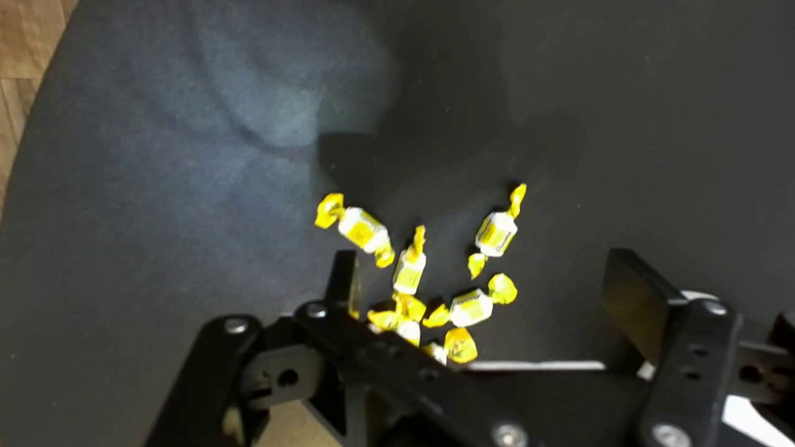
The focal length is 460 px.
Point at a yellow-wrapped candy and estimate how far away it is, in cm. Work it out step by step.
Position in the image: (363, 230)
Edge pixels: (320, 203), (394, 252)
Apparent span = sqrt((394 - 320)^2 + (252 - 203)^2) = 89 px
Physical span ≈ 5.1 cm
Depth = focal length * physical span / apparent span = 460 * 5.1 / 89 = 26.4 cm
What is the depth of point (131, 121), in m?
0.227
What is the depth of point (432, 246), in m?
0.268
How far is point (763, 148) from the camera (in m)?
0.271
